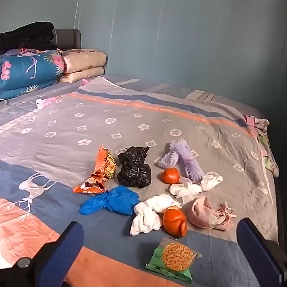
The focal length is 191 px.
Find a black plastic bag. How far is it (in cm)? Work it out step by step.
Position in the image: (133, 166)
Edges: (120, 166), (149, 167)
Span in the image = sqrt((149 - 120)^2 + (167 - 166)^2) = 29 px
Real span ≈ 7.3 cm
Depth = focal length * real span / span in the image = 191 * 7.3 / 29 = 48.1 cm
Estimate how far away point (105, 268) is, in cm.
27.1
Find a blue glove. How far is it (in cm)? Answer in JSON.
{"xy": [109, 201], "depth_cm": 37.9}
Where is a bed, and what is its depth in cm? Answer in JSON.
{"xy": [4, 175], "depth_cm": 40.8}
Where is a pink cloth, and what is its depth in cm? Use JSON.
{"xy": [209, 212], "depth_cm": 37.0}
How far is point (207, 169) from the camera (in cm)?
56.8
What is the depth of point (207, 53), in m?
1.495
